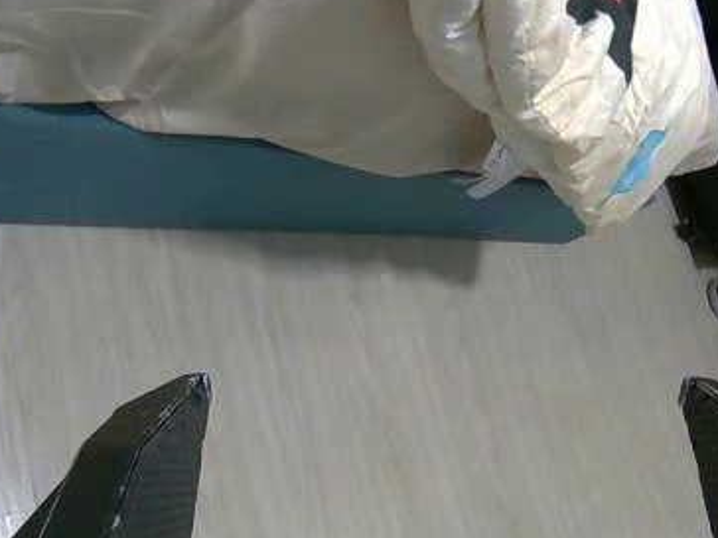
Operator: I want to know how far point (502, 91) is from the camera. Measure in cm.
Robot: 68.9 cm
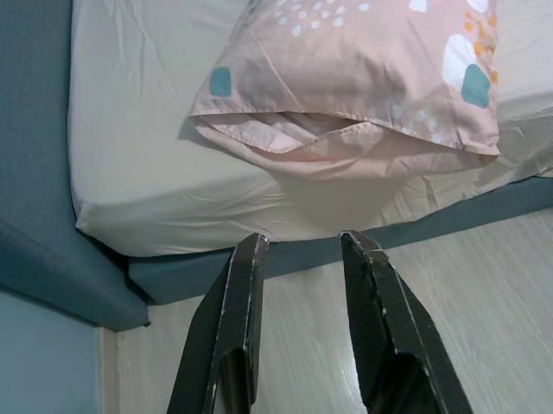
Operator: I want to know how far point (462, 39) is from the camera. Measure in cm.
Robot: 43.7 cm
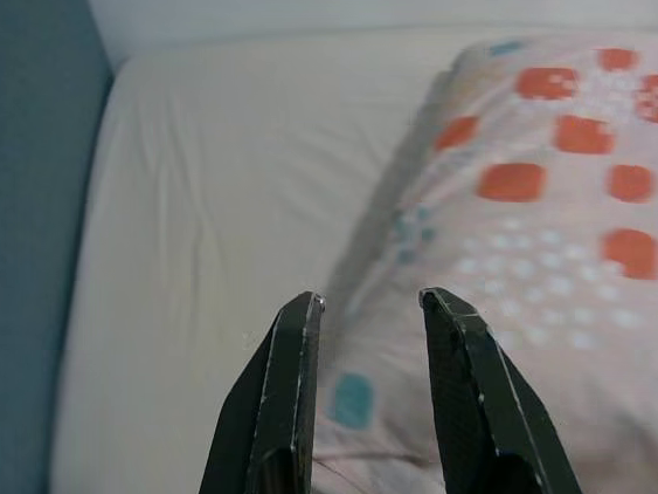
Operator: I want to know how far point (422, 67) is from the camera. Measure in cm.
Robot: 84.0 cm
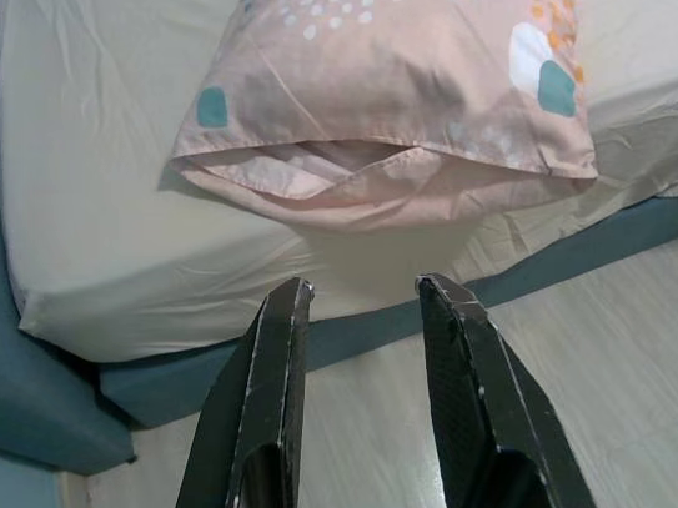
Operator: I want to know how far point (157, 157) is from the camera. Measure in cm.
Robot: 59.2 cm
